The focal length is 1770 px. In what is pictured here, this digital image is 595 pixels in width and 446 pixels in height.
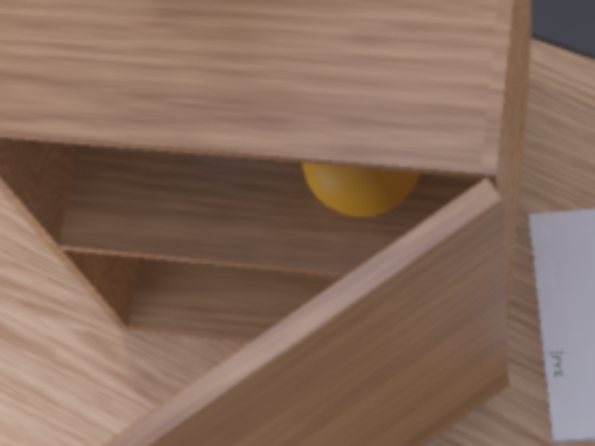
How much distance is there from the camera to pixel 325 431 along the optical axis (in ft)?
3.397

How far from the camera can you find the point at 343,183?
1032 mm

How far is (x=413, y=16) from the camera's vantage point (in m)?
0.891

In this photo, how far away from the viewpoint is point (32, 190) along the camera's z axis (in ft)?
3.401

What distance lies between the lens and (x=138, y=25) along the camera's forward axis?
35.72 inches

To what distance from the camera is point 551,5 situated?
1338 millimetres

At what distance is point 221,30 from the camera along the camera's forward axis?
901mm

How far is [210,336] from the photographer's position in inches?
50.95

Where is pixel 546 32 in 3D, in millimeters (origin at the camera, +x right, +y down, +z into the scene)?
(188, -143, 1332)

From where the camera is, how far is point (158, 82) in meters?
0.896
